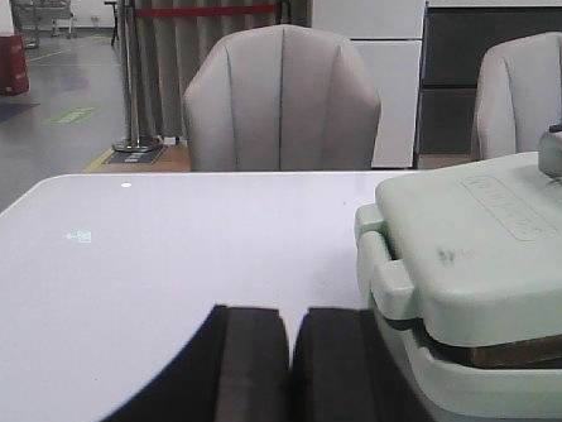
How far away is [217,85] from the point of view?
1545 mm

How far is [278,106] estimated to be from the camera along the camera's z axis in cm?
160.5

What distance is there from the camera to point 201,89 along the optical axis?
151.4cm

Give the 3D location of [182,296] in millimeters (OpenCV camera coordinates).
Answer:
(-91, 78, 572)

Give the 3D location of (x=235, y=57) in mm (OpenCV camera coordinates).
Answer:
(-114, -385, 1557)

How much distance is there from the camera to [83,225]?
2.432ft

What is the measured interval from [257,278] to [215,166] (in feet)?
3.295

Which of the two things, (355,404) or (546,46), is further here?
(546,46)

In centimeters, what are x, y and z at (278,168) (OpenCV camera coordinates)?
(-0.7, -11.3, 165.6)

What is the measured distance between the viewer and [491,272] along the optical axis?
1.186ft

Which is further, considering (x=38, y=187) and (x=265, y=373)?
(x=38, y=187)

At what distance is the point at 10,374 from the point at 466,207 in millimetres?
357

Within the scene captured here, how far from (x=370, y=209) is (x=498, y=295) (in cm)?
20.2

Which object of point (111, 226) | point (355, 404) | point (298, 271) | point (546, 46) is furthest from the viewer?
point (546, 46)

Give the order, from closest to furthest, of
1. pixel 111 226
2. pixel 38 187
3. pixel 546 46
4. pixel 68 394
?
pixel 68 394 → pixel 111 226 → pixel 38 187 → pixel 546 46

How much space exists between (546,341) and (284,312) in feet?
0.780

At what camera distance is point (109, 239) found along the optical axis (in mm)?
699

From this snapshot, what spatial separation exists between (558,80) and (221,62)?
2.597 feet

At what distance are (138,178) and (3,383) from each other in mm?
499

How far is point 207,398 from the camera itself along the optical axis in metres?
0.084

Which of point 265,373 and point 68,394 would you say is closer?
point 265,373

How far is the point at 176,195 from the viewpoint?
843 mm

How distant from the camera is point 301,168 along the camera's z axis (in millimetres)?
1645
